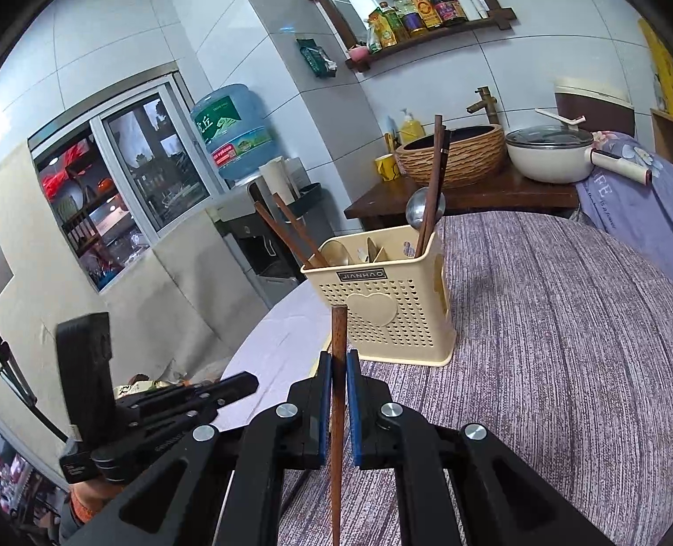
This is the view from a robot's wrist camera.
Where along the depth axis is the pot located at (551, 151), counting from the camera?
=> 447 mm
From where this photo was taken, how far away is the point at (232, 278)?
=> 1198 mm
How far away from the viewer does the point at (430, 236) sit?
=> 246 mm
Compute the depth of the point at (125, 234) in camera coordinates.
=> 936 mm
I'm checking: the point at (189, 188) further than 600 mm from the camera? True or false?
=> true
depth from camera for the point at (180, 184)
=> 1064 mm
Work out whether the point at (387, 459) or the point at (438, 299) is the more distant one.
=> the point at (438, 299)
